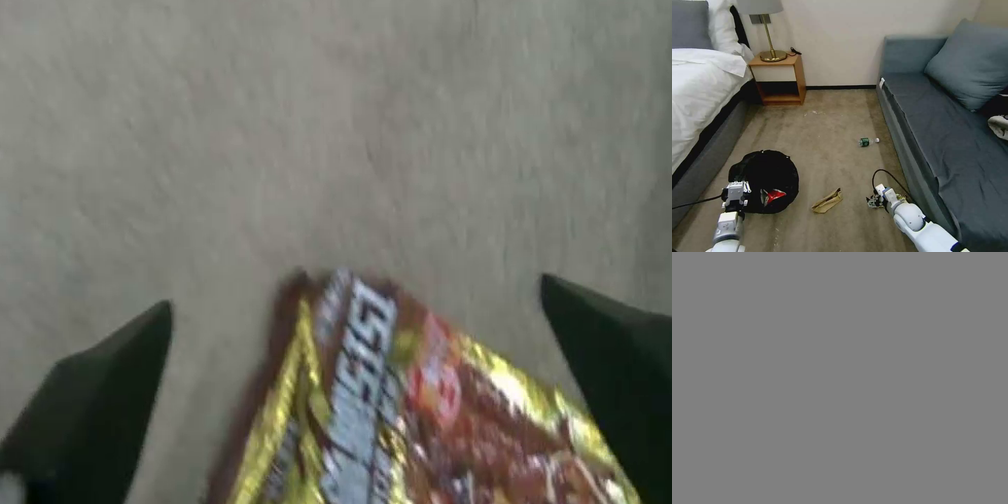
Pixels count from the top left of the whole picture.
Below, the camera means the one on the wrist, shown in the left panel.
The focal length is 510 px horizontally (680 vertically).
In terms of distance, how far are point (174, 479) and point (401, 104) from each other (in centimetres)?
14.0

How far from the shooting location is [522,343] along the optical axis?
0.198 meters

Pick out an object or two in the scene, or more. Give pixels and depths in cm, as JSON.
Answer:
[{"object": "gold-brown wrapper", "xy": [432, 463], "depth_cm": 16.9}]

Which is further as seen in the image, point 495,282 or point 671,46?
point 671,46

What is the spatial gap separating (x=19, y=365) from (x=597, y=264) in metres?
0.220

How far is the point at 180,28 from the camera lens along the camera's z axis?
0.204m

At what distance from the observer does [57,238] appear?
17.4 cm

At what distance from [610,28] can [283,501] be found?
0.739ft

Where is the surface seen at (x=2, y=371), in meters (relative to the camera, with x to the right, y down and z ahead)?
(-0.108, 0.029, 0.160)

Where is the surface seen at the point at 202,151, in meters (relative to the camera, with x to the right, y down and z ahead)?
(-0.051, -0.029, 0.193)

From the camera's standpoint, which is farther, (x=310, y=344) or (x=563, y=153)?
(x=563, y=153)

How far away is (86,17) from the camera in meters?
0.197

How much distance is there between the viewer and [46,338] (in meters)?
0.165

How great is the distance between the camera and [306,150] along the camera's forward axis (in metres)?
0.201

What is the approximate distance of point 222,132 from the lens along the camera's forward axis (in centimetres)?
19.6

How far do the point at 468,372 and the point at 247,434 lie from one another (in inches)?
3.11

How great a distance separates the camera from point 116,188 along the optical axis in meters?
0.182

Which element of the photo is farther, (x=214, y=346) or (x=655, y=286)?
(x=655, y=286)
